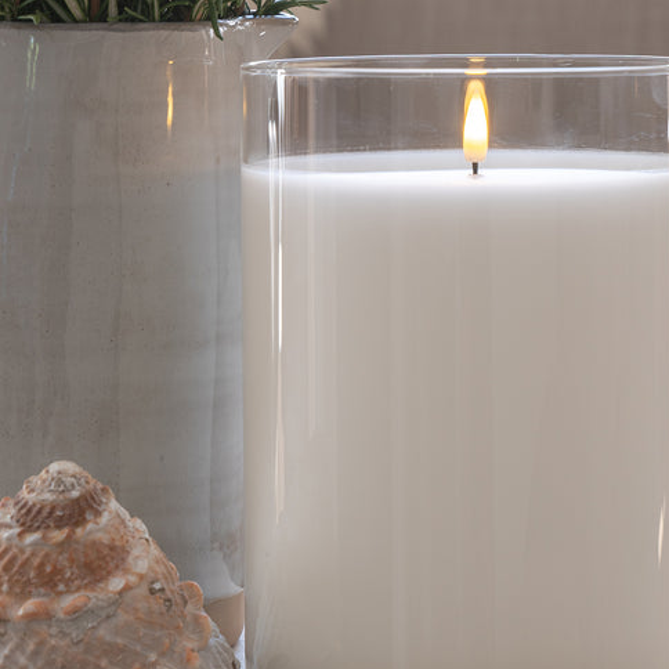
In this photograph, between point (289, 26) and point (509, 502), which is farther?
point (289, 26)

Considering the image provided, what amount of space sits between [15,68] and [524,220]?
0.17 meters

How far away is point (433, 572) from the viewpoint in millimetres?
455

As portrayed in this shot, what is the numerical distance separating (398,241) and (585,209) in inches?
2.1

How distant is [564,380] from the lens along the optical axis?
45 cm

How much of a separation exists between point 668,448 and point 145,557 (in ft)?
0.52

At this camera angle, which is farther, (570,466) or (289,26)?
(289,26)

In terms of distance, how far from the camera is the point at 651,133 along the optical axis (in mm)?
459

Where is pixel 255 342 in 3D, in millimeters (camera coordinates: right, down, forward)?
(-24, 2, 478)

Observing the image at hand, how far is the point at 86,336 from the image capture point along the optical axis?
1.64ft

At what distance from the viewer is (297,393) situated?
464 millimetres

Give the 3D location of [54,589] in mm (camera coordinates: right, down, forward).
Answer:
(-79, 72, 444)

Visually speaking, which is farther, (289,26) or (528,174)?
(289,26)

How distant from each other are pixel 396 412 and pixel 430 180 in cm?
7

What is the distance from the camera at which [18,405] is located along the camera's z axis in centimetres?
50

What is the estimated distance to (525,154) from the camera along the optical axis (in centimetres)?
45

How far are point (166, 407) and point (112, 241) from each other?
0.06 m

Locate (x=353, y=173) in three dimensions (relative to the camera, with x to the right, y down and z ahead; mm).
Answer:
(5, -47, 449)

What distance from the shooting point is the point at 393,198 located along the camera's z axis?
1.44 ft

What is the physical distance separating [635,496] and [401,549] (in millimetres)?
70

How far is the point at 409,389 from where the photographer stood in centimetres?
45
